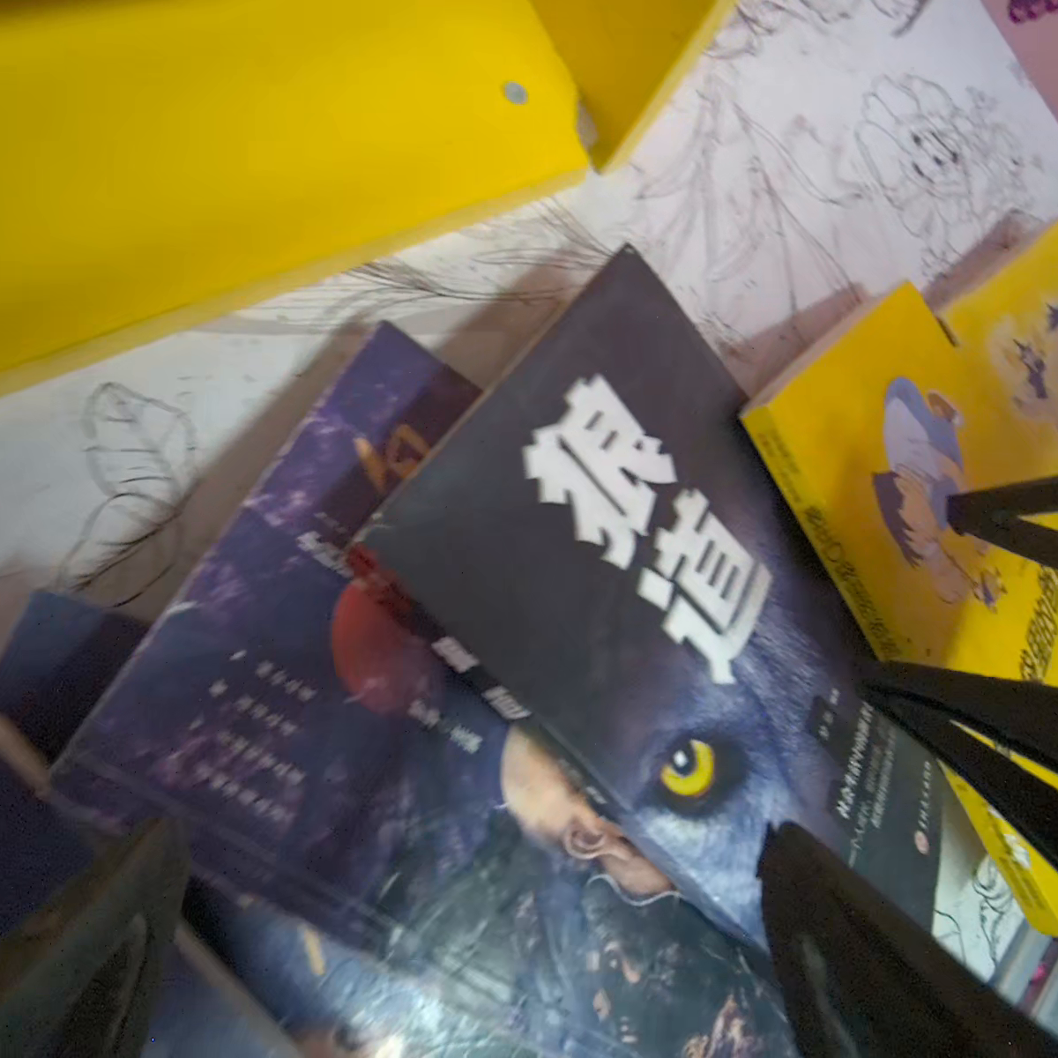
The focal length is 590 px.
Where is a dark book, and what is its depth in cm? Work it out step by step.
Position in the image: (592, 538)
Edge pixels: (482, 399), (937, 840)
Apparent size = sqrt((937 - 482)**2 + (840 - 399)**2) = 634 px
Actual size ~ 21.3 cm
Depth = focal length * actual size / apparent size = 590 * 21.3 / 634 = 19.8 cm
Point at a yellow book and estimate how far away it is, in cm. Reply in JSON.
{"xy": [916, 409], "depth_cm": 25.2}
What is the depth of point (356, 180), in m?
0.209
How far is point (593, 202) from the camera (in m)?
0.254
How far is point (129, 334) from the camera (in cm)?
18.0
